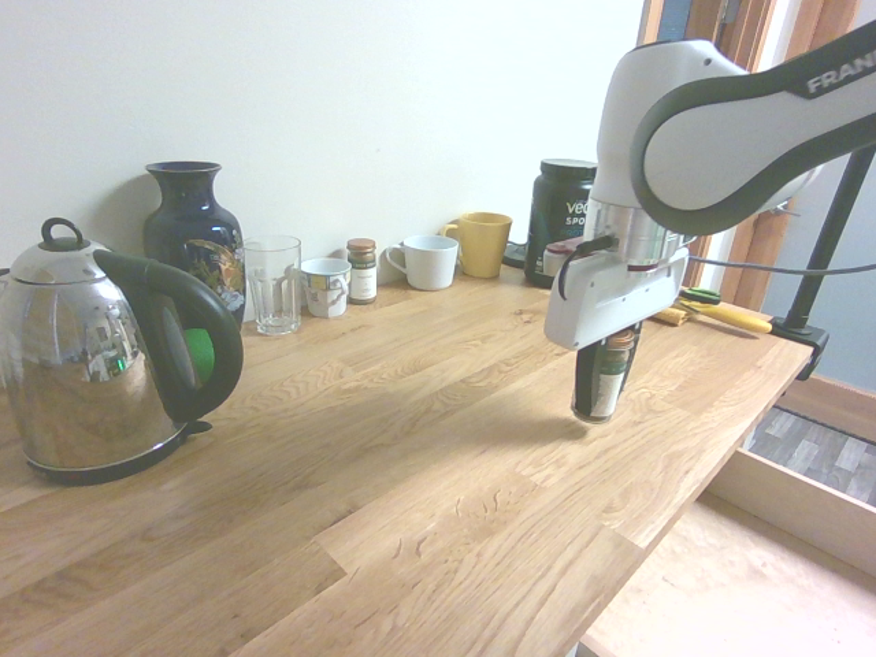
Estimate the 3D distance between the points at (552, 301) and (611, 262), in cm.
6.3
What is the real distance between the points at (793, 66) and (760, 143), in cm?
4.3
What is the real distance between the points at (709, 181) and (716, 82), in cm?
6.1
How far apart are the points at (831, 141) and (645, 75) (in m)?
0.17
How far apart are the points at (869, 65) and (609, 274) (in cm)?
23.1
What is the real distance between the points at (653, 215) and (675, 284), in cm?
21.9
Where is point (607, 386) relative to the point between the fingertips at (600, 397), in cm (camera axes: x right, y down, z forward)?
1.2, -1.1, 1.4
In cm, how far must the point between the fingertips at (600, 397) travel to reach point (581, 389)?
3.6
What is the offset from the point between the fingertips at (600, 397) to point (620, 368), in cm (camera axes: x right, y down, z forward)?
2.1, -3.2, -0.6
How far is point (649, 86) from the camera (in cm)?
42.9
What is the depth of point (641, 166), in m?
0.36
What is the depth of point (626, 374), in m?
0.59
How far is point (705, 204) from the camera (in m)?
0.34
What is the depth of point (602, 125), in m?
0.47
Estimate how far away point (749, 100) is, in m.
0.32
